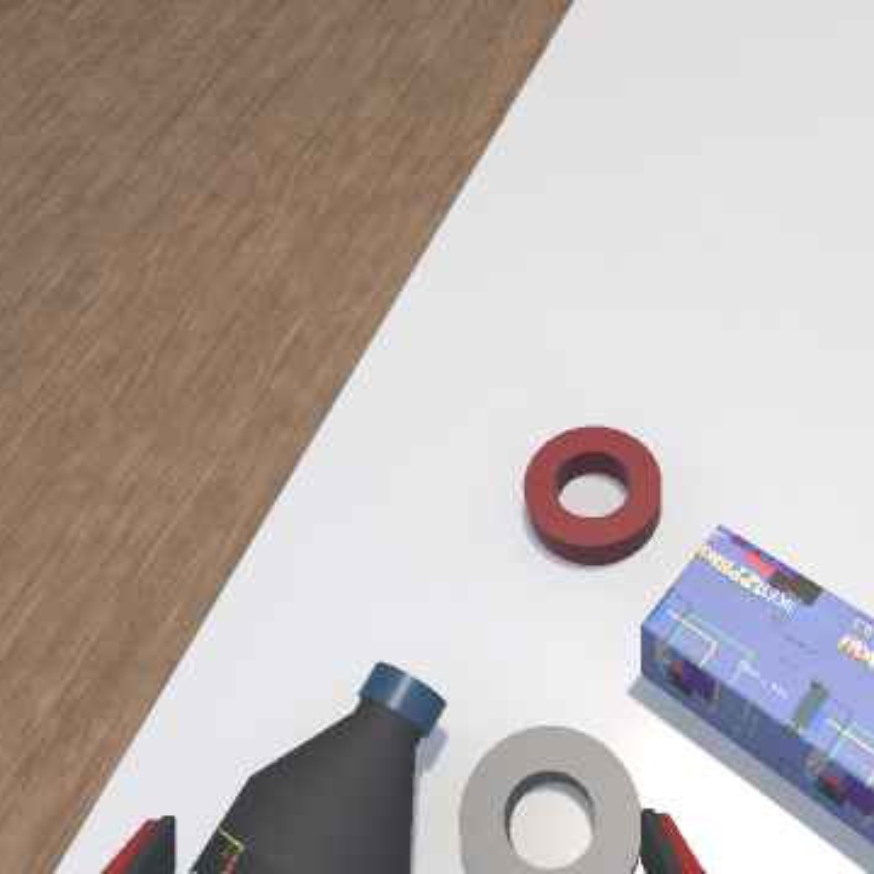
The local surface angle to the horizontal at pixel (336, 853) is 31 deg.
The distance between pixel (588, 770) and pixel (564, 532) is 9.4 centimeters.
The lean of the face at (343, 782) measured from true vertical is 59 deg.
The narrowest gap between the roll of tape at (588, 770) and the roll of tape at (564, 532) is 7.3 centimeters.
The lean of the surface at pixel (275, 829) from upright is 84 deg.
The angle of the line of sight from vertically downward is 35 deg.
